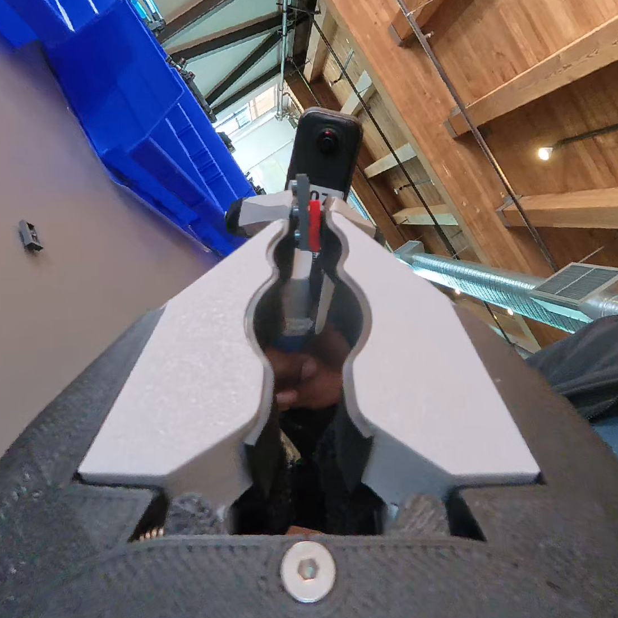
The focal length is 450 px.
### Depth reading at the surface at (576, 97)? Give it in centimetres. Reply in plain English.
The surface at (576, 97) is at a depth of 343.9 centimetres.

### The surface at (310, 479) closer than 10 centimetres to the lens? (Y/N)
N.

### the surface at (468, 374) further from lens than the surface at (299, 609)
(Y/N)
Y.

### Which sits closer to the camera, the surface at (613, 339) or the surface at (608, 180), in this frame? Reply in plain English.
Of the surface at (613, 339) and the surface at (608, 180), nearest the camera position is the surface at (613, 339).

